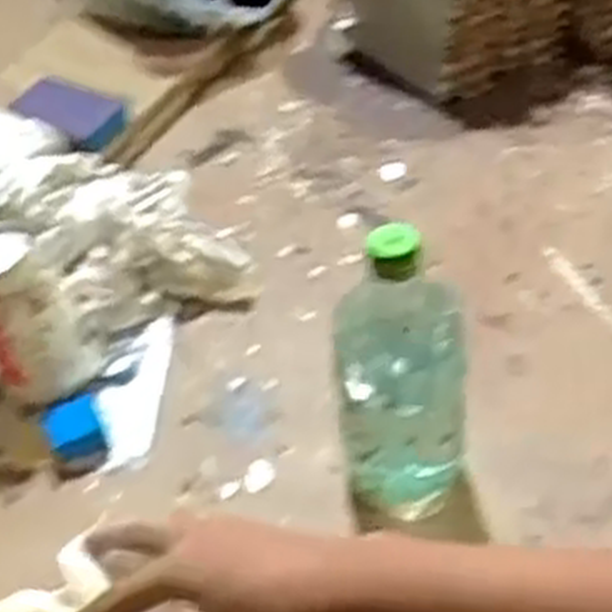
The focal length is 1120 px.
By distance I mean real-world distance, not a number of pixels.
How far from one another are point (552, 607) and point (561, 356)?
37.7 cm

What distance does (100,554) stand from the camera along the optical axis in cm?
62.1

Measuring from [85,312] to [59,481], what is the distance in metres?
0.138

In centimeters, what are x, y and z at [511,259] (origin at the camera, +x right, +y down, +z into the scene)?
(16.6, -3.8, 91.4)

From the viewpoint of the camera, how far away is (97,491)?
2.595 ft

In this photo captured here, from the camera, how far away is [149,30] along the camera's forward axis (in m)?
1.204

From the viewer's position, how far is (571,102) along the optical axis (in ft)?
3.599

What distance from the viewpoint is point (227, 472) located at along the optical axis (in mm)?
796

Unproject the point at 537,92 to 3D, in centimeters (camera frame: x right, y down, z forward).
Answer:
(23.3, -21.5, 112.7)

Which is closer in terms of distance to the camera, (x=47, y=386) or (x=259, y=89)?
(x=47, y=386)

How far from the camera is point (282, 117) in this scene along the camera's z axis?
1111 mm

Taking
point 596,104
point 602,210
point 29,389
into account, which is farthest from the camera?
point 596,104

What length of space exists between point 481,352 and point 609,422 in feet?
0.357

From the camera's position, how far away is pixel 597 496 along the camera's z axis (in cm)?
75.2

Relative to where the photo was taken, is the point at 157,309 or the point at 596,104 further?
the point at 596,104

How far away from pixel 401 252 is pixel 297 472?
0.744 ft

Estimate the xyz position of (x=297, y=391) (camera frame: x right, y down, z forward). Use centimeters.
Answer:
(-0.7, 6.4, 84.8)

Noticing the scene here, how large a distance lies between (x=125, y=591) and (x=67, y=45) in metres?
0.858

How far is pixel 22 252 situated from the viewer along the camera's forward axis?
796mm

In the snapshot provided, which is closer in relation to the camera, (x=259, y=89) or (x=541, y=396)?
(x=541, y=396)

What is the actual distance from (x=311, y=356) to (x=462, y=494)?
0.178 metres

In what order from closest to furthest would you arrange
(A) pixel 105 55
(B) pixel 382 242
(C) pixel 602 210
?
(B) pixel 382 242 → (C) pixel 602 210 → (A) pixel 105 55

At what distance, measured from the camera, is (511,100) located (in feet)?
3.695
